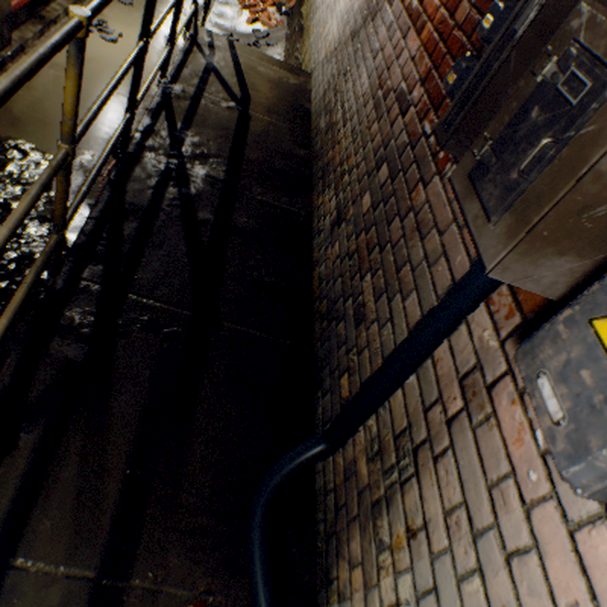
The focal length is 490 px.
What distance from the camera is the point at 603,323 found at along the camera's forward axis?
0.83 m

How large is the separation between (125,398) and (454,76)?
179 centimetres

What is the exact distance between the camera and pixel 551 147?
3.12ft

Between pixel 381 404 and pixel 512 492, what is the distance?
64 centimetres

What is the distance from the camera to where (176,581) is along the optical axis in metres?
1.72

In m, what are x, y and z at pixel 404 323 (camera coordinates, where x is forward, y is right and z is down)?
(1.84, 0.37, 0.07)

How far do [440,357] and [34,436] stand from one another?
151 cm

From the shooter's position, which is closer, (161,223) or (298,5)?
(161,223)

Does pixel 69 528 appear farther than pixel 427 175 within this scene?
No

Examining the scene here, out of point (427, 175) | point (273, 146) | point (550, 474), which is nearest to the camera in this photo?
point (550, 474)

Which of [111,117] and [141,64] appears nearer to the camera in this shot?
[141,64]

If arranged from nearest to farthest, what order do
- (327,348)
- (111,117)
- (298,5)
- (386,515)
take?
(386,515), (327,348), (111,117), (298,5)

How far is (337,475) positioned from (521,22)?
1.67 m

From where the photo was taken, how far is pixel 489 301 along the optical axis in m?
1.41

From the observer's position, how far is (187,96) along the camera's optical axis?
13.1 ft

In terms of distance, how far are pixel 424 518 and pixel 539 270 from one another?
79 cm

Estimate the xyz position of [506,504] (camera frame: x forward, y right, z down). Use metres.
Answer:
(1.17, 0.46, 0.45)

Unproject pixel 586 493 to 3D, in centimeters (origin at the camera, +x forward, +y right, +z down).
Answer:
(83, 45, 30)

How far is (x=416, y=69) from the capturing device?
95.6 inches

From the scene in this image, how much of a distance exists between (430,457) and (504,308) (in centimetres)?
49

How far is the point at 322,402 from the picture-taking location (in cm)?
238

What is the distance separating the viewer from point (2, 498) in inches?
64.4

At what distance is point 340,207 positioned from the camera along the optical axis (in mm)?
2990
